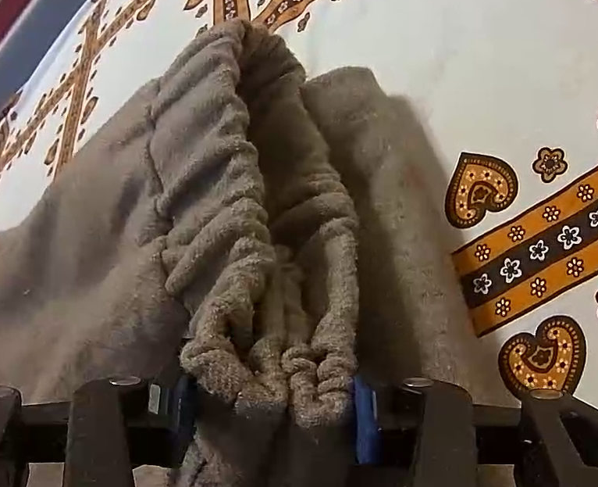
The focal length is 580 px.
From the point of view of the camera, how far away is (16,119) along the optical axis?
0.64 metres

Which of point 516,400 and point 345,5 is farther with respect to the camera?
point 345,5

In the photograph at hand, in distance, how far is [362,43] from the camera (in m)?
0.24

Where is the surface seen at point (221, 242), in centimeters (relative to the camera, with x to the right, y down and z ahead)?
(-1.8, 0.0, 13.7)

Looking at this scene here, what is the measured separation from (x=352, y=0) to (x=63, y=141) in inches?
12.35

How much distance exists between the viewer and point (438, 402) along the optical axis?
8.9 cm

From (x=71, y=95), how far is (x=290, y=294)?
455 mm

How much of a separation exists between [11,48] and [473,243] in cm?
132.9

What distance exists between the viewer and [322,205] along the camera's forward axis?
0.15 m

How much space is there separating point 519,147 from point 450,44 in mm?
58

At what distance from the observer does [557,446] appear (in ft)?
0.24

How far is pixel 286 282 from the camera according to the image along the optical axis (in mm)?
138

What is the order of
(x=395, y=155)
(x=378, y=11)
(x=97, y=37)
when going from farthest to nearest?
(x=97, y=37)
(x=378, y=11)
(x=395, y=155)

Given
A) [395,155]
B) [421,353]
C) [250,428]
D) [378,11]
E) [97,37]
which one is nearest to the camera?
[250,428]

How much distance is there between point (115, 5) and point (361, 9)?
369 millimetres

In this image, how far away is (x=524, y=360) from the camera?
0.492 ft

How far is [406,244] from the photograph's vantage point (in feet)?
0.52

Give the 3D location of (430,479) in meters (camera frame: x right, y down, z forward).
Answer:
(0.017, 0.030, 0.069)

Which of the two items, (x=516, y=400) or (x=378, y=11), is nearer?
(x=516, y=400)

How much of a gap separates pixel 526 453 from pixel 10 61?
1.43 m

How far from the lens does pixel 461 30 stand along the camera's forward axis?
0.21 metres

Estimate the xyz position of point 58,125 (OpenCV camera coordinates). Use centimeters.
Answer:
(-22.1, -10.7, 49.8)

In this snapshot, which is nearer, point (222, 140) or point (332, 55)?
point (222, 140)
